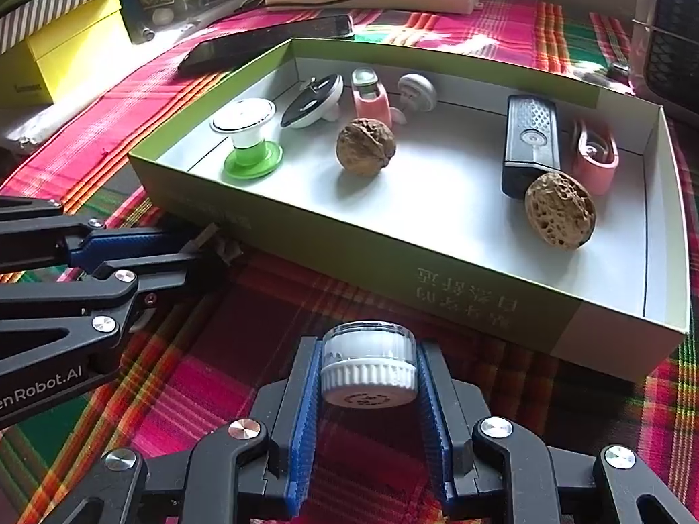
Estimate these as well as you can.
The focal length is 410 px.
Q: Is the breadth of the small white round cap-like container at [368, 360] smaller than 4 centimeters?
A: yes
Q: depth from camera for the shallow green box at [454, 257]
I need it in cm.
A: It's about 11.8 centimeters away.
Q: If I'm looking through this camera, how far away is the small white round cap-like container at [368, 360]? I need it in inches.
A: The camera is 4.1 inches from the small white round cap-like container at [368, 360].
